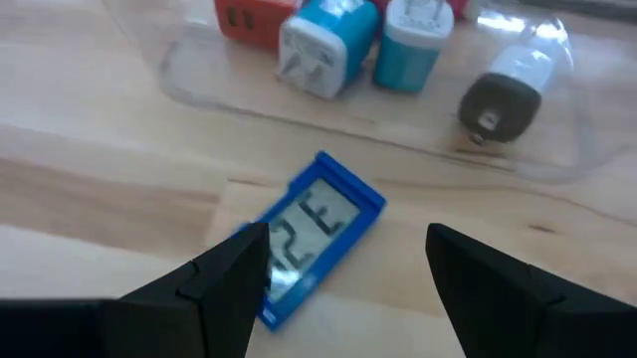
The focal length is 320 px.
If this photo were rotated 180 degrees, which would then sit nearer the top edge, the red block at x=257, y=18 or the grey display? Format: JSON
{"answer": "the grey display"}
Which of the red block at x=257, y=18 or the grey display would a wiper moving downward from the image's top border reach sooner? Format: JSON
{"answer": "the red block"}
